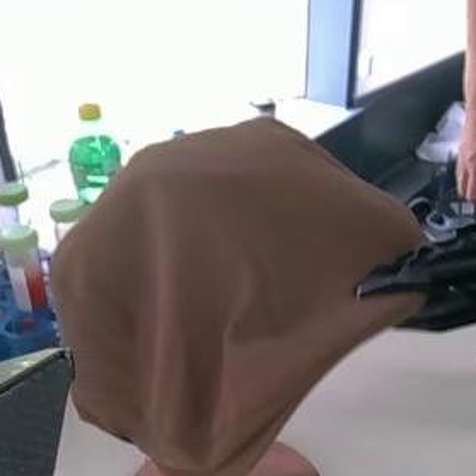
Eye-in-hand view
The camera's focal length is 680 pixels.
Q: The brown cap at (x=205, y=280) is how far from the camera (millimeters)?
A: About 299 millimeters
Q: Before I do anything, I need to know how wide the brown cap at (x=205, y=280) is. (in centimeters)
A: About 17.5 centimeters
